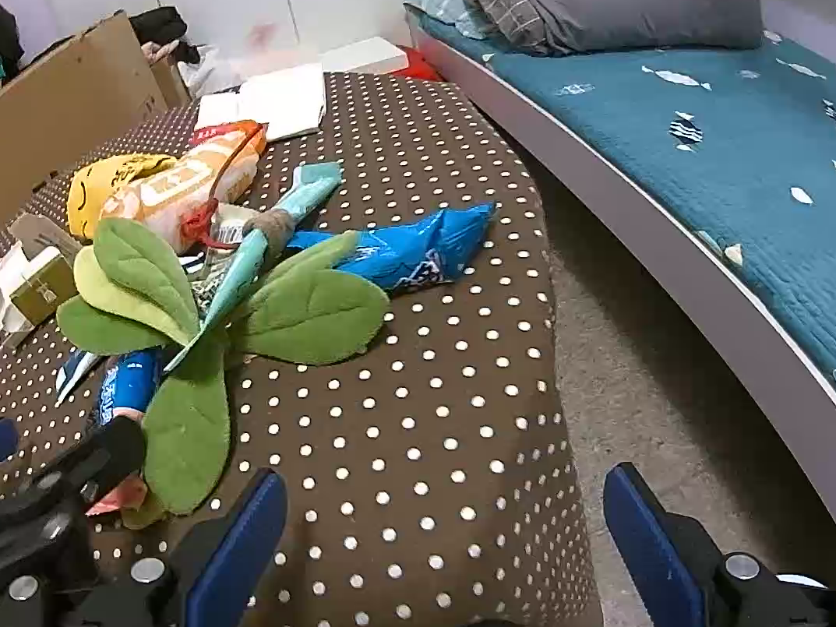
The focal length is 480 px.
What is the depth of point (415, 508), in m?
0.136
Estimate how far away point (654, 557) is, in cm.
8.2
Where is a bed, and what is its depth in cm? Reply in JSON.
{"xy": [833, 215], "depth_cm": 56.5}
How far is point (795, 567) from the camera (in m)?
0.633
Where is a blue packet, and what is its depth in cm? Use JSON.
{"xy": [420, 254], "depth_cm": 17.6}
